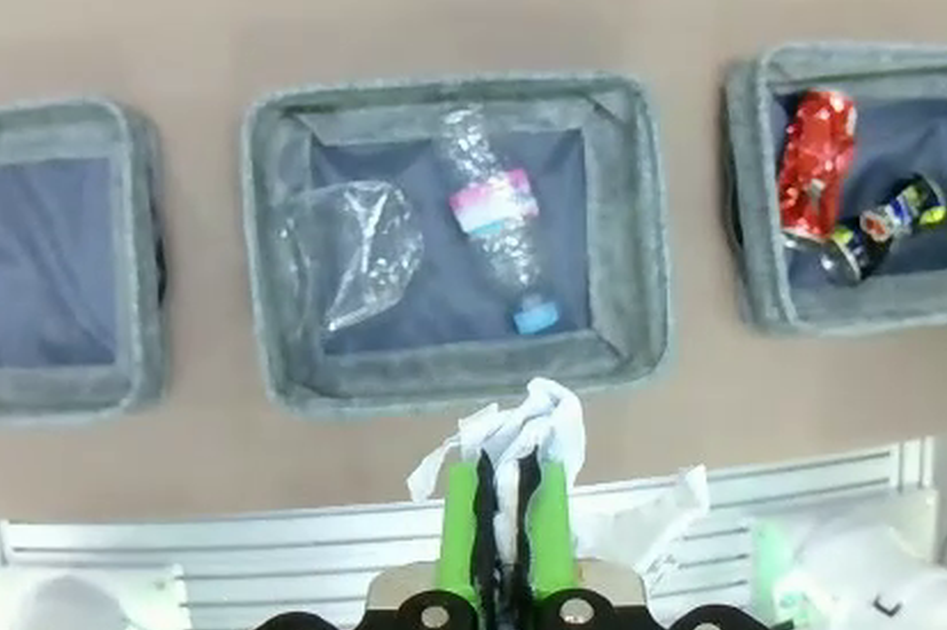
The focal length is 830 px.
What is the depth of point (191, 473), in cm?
62.1
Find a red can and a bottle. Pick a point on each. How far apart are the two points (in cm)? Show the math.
Red can: pixel (824, 127), depth ≈ 59.5 cm
Bottle: pixel (491, 198), depth ≈ 57.6 cm
Offset across the image ≈ 26.8 cm
Depth offset = 59.5 − 57.6 = 1.9 cm
Distance = √(offset across the image² + depth offset²) = √(26.8² + 1.9²) = 26.9 cm
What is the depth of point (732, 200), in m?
0.623
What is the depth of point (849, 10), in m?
0.648
